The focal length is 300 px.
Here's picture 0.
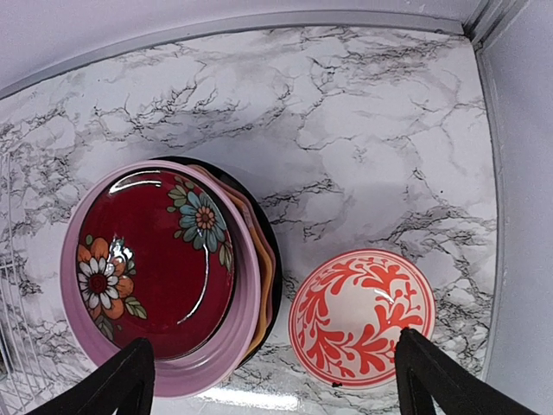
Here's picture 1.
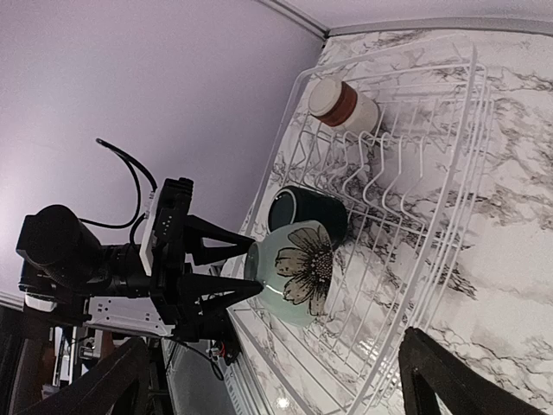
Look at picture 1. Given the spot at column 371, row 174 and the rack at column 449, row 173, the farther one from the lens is the spot at column 371, row 174.
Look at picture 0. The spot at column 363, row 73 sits 27.4 cm from the camera.
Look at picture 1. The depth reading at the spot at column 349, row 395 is 34.1 cm.
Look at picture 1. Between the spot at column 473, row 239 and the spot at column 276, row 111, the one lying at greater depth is the spot at column 276, row 111.
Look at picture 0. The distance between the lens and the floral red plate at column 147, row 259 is 23.3 cm.
